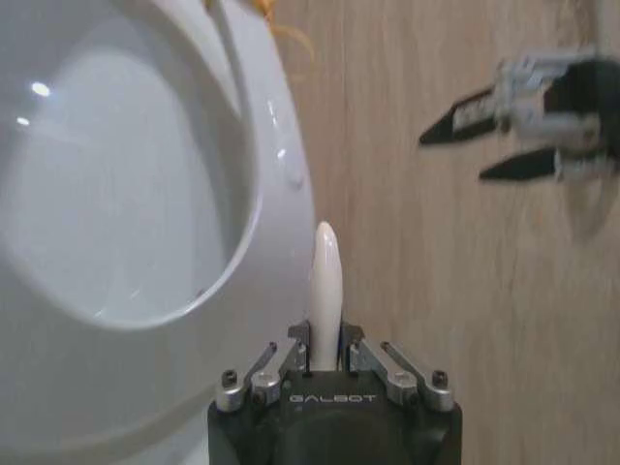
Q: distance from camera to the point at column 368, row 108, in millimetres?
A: It's 689mm away.
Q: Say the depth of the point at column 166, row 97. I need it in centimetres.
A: Roughly 35.0cm.
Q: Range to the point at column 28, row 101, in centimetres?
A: Roughly 25.3cm.
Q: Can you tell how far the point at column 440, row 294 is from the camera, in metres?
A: Estimated at 0.547m.
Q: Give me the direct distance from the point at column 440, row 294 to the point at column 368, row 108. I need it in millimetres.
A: Just about 334mm.
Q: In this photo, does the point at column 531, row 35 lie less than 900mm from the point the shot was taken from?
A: yes
